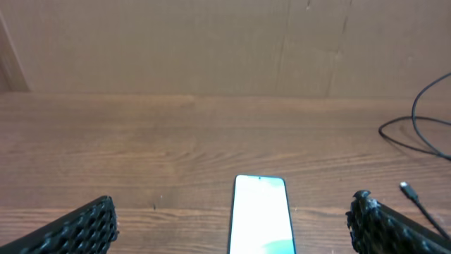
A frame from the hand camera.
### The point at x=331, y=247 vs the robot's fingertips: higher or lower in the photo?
Lower.

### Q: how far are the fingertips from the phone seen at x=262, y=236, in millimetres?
About 203 millimetres.

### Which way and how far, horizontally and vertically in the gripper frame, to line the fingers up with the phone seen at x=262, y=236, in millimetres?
Right by 43 millimetres / down by 161 millimetres.

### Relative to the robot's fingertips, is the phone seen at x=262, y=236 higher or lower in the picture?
Lower.

